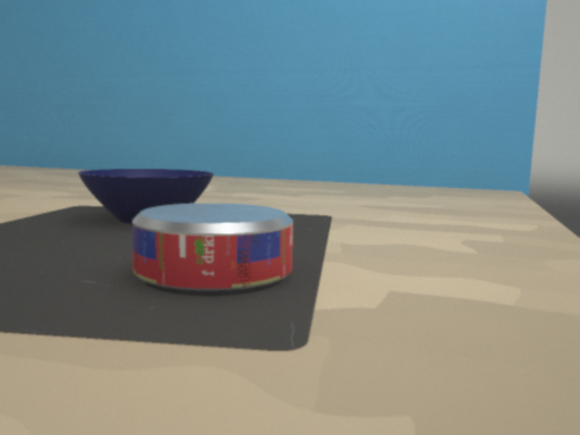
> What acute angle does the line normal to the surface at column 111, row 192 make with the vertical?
56 deg
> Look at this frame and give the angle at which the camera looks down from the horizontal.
9 deg
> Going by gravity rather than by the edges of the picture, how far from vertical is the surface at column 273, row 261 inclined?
0 deg
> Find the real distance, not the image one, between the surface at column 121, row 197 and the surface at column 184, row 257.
197 mm
